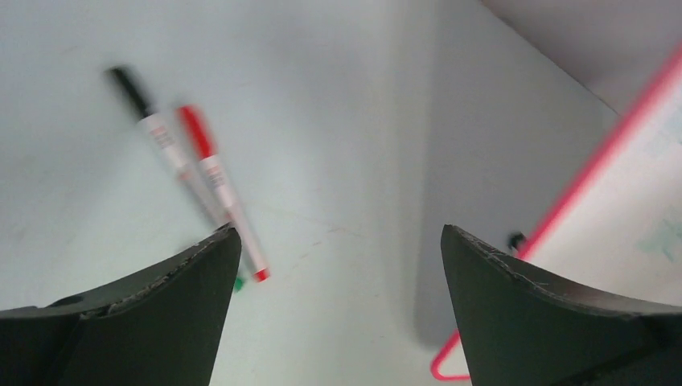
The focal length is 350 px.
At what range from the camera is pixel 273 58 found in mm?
311

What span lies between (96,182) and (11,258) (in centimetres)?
6.0

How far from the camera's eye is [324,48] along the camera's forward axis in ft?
1.123

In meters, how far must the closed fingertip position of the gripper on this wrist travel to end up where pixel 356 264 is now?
0.159

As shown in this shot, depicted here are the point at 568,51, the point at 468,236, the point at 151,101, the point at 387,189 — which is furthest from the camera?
the point at 568,51

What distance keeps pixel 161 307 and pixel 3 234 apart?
0.617 feet

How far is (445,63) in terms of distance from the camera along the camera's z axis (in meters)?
0.426

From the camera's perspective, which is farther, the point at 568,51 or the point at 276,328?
the point at 568,51

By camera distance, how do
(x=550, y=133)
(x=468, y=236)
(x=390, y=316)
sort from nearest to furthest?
1. (x=468, y=236)
2. (x=390, y=316)
3. (x=550, y=133)

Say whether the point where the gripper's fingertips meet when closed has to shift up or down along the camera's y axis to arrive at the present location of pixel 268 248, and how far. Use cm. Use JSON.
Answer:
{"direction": "down", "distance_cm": 2.3}

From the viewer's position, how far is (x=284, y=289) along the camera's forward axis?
0.876 ft

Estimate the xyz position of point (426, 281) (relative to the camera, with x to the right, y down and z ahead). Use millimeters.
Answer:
(80, 84, 333)

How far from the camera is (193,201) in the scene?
0.250m

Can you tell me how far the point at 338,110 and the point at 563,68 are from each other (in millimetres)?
500

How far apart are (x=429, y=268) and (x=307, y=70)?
0.223 metres

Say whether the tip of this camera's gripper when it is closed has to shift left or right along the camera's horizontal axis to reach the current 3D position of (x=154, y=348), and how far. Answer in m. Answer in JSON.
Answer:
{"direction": "left", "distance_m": 0.043}

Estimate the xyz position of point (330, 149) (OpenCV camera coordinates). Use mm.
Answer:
(-11, -40, 317)

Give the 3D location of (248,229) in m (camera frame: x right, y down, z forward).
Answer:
(-0.071, 0.027, 0.260)

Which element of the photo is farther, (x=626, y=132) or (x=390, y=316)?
(x=390, y=316)

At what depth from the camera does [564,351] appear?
6.6 centimetres

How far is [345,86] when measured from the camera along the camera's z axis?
34.3 cm

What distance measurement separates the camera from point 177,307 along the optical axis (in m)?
0.092

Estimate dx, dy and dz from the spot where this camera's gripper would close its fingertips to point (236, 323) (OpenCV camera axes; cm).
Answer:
(-7.5, 7.3, 9.5)

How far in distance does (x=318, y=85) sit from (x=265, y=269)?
0.177 meters

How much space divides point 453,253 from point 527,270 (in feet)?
0.123

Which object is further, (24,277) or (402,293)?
(402,293)

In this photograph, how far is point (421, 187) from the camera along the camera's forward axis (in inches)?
14.10
